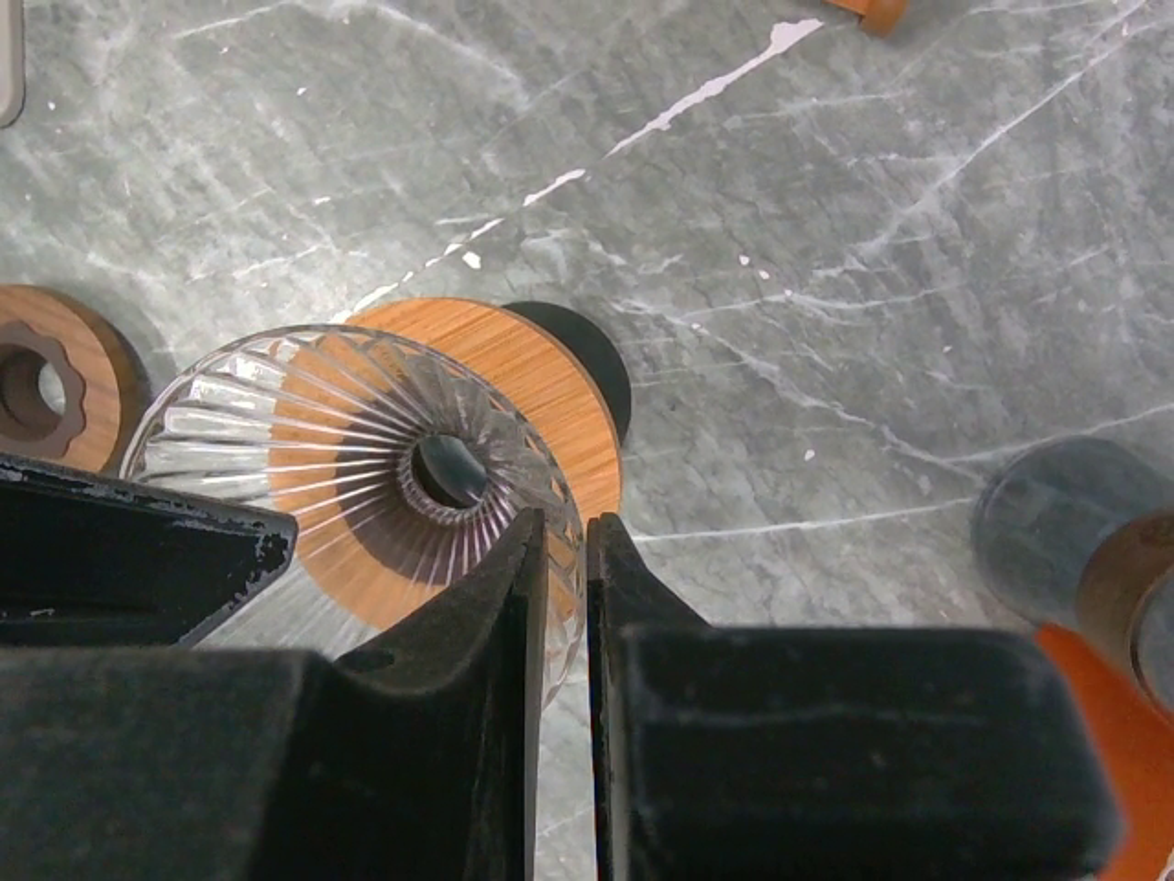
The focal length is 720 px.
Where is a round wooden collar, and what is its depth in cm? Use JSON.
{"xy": [507, 349], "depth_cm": 18.9}
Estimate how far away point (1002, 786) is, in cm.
3.0
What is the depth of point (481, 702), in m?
0.07
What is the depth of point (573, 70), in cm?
30.6
